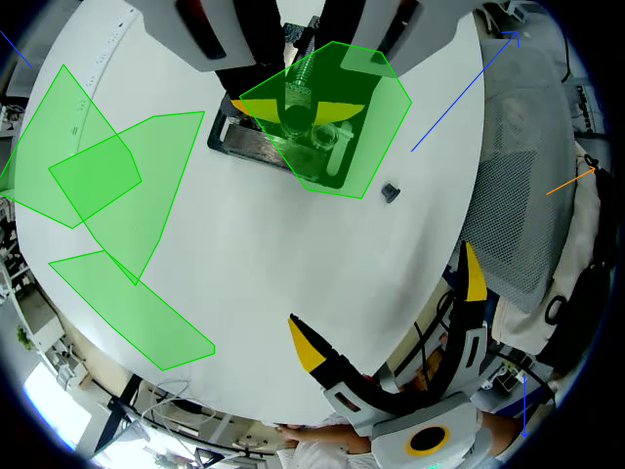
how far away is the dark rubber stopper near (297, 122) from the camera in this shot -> 11.8 centimetres
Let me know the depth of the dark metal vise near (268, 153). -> 14.8 centimetres
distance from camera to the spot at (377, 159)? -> 19.6 centimetres
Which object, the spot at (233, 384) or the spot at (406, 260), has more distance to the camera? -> the spot at (233, 384)
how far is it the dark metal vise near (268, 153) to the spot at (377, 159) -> 11.4 centimetres
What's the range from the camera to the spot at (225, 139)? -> 14.4 centimetres
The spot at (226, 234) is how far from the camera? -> 20.3 centimetres
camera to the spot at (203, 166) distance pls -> 18.7 centimetres
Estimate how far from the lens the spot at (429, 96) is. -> 18.2 centimetres
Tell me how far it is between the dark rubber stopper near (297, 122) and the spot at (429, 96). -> 19.1 centimetres
